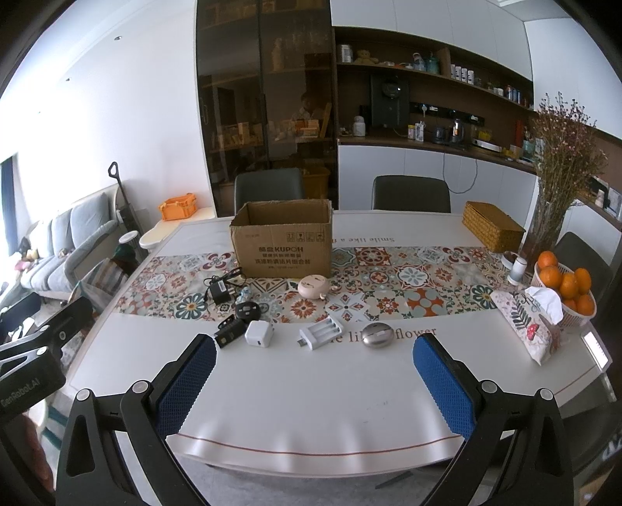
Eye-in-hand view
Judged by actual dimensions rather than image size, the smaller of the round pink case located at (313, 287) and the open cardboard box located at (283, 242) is the round pink case.
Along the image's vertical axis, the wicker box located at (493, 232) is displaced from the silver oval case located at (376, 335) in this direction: up.
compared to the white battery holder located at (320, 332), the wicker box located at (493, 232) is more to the right in this shot.
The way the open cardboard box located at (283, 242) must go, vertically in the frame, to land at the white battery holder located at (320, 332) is down.
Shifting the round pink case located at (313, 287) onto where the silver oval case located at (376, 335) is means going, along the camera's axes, 4.5 in to the right, 3.1 in down and 4.1 in back.
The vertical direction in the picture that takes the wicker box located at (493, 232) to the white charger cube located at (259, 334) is down.
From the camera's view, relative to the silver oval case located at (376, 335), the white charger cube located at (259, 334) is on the left.
